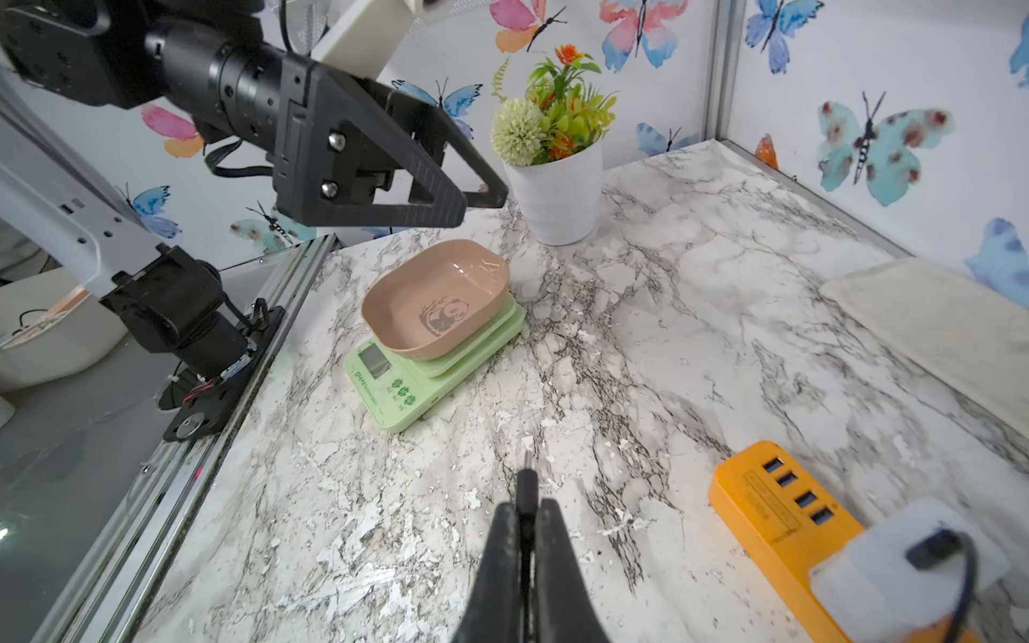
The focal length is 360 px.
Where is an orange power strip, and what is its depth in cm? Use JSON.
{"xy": [791, 525], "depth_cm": 20.2}
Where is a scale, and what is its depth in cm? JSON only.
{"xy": [398, 384], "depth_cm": 35.8}
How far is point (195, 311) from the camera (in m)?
0.399
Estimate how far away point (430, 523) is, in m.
0.279
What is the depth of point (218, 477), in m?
0.361
